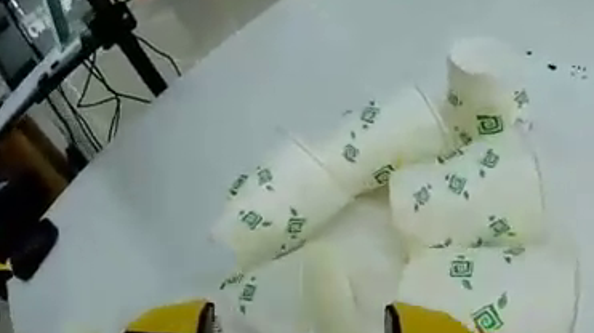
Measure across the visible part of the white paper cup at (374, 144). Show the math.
Actual size ≈ 7.7 cm
Endpoints: (327, 170), (435, 111)
Size in the image = √((435 − 327)² + (170 − 111)²) = 123 px
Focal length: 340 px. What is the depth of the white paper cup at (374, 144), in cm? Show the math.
Distance from the camera = focal length × actual size ÷ size in the image = 340 × 7.7 ÷ 123 = 21.3 cm
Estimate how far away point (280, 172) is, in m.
0.204
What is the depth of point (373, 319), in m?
0.175
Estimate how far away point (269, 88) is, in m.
0.402
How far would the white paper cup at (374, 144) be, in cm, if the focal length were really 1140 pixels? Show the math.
Distance from the camera = focal length × actual size ÷ size in the image = 1140 × 7.7 ÷ 123 = 71.4 cm
